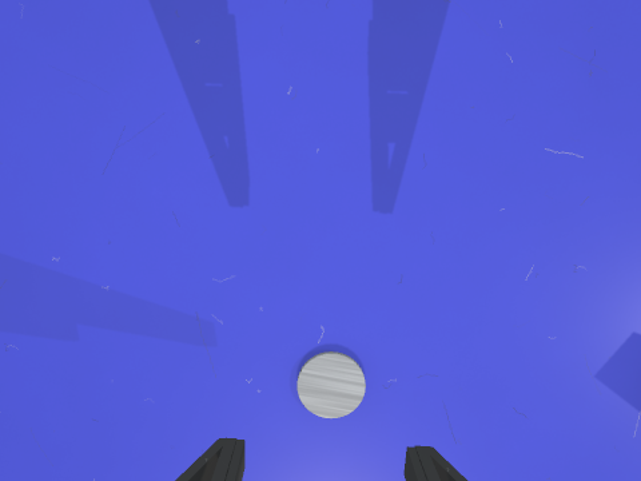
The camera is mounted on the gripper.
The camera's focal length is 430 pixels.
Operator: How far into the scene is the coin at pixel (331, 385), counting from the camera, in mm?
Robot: 143 millimetres.
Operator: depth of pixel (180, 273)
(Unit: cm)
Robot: 14.1 centimetres.
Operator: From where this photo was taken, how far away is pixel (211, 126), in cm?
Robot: 13.8 centimetres.
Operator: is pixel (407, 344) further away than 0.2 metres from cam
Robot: No.
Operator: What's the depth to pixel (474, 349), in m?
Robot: 0.145 metres.
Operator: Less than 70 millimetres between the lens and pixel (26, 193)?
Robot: No.
